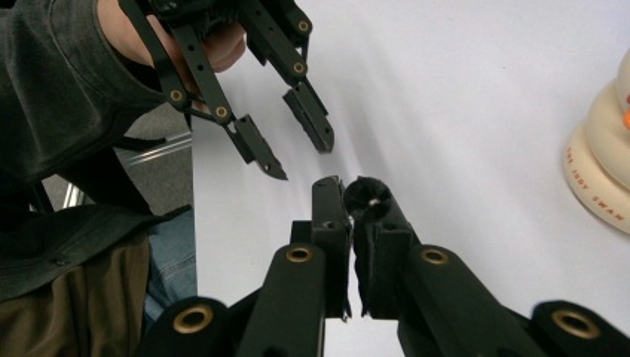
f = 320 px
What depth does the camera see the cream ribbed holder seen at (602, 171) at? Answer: 0.19 meters
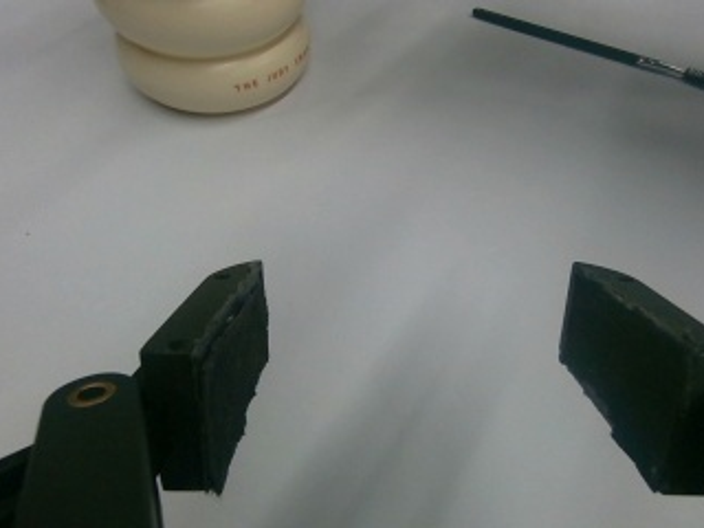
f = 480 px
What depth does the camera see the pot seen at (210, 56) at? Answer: 0.23 meters
